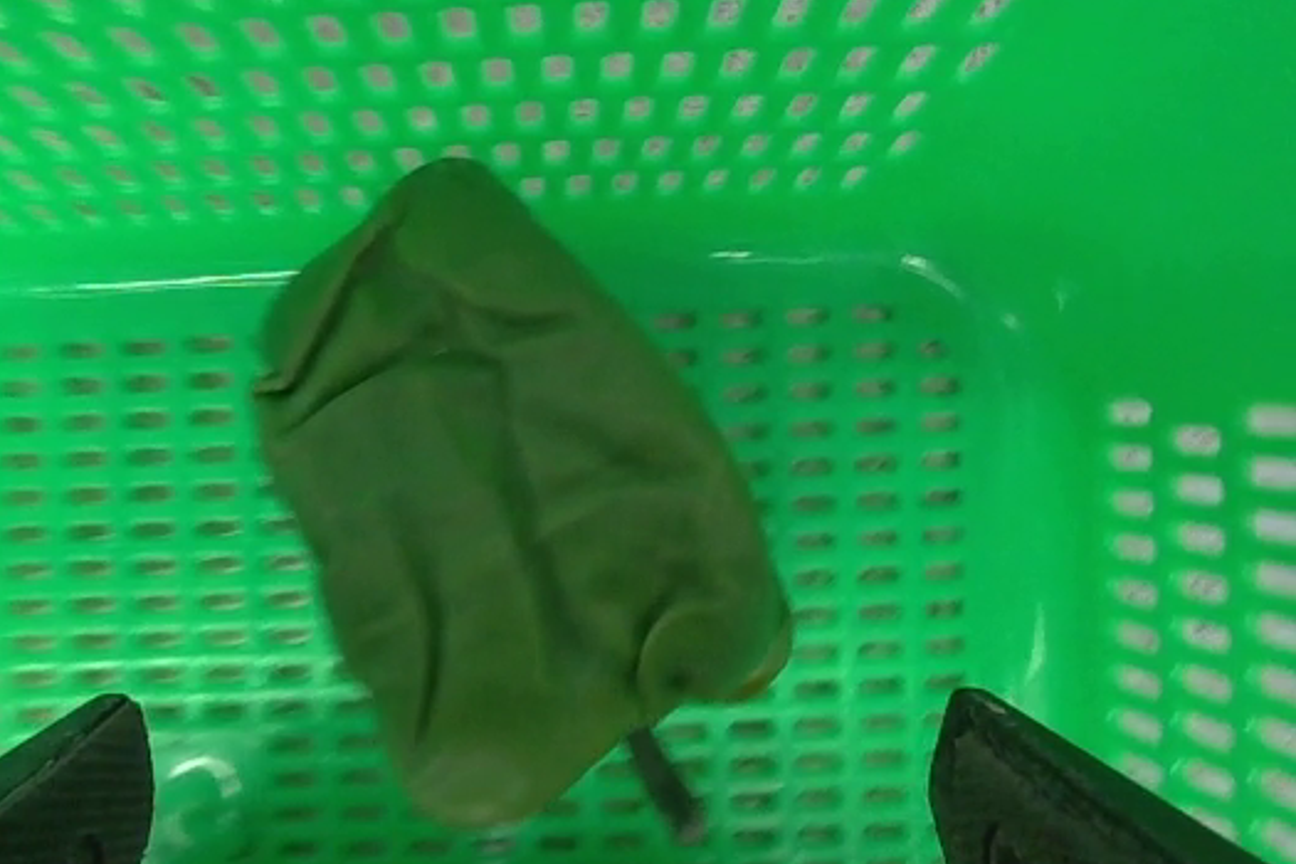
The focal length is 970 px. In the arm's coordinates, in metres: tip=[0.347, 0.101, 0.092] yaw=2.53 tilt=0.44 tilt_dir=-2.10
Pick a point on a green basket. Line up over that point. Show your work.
Green basket: at (902, 97)
Spot straight below the gripper: (545, 701)
Error right in the image ≈ 0.046 m
Error up in the image ≈ 0.072 m
Image right, in the arm's axes = (cos(yaw), sin(yaw)) = (cos(2.53), sin(2.53)) = (-0.819, 0.574)
Image up, in the arm's axes = (-sin(yaw), cos(yaw)) = (-0.574, -0.819)
Move = error right × image right + error up × image up = 0.046 × (-0.819, 0.574) + 0.072 × (-0.574, -0.819) = (-0.079, -0.033) m
Goal = tip + move = (0.347, 0.101) + (-0.079, -0.033) = (0.268, 0.068) m
Length of the move = √((-0.079)² + (-0.033)²) = 0.086 m
Lined up before moving (within 0.02 m)? 0.086 ≥ 0.02, so no
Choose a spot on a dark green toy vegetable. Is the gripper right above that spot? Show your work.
Dark green toy vegetable: at (519, 502)
Spot straight below the gripper: (545, 701)
Error right in the image ≈ -0.004 m
Error up in the image ≈ 0.021 m
Image right, in the arm's axes = (cos(yaw), sin(yaw)) = (cos(2.53), sin(2.53)) = (-0.819, 0.574)
Image up, in the arm's axes = (-sin(yaw), cos(yaw)) = (-0.574, -0.819)
Move = error right × image right + error up × image up = -0.004 × (-0.819, 0.574) + 0.021 × (-0.574, -0.819) = (-0.009, -0.019) m
Goal = tip + move = (0.347, 0.101) + (-0.009, -0.019) = (0.338, 0.082) m
Length of the move = √((-0.009)² + (-0.019)²) = 0.021 m
Lined up (within 0.02 m)? 0.021 ≥ 0.02, so no
